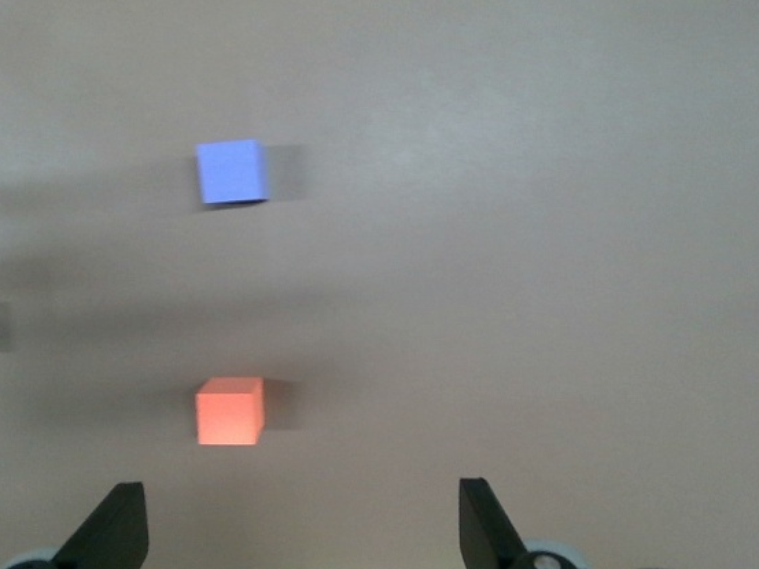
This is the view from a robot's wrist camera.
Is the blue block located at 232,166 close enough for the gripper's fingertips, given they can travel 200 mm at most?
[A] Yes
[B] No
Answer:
B
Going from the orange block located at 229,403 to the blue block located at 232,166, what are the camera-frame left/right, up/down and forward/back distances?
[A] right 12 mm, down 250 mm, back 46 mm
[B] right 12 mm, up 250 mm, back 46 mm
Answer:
B
